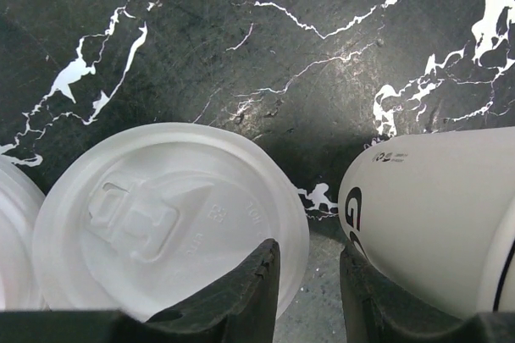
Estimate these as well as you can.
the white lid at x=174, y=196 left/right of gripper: left
